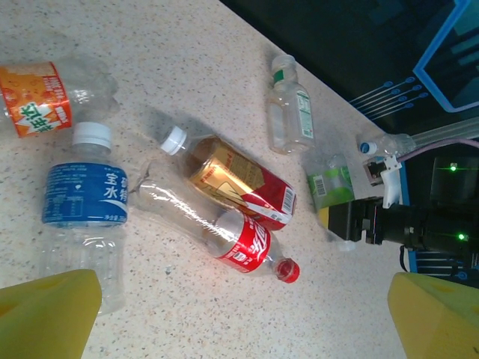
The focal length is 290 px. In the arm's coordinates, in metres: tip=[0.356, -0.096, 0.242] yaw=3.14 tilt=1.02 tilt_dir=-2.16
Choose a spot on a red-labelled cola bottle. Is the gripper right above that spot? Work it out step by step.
Red-labelled cola bottle: pixel (243, 242)
Spot straight below the gripper: (73, 277)
Gap right in the image ≈ 0.146 m
Gap up in the image ≈ 0.037 m
Image right, in the arm's axes = (cos(yaw), sin(yaw)) = (cos(3.14), sin(3.14)) = (-1.000, 0.002)
Image up, in the arm's axes = (-sin(yaw), cos(yaw)) = (-0.002, -1.000)
Move = gap right × image right + gap up × image up = 0.146 × (-1.000, 0.002) + 0.037 × (-0.002, -1.000) = (-0.146, -0.037) m
Goal = tip + move = (0.356, -0.096) + (-0.146, -0.037) = (0.210, -0.133) m
Distance to move = √((-0.146)² + (-0.037)²) = 0.151 m
Lined up (within 0.02 m)? 0.151 ≥ 0.02, so no
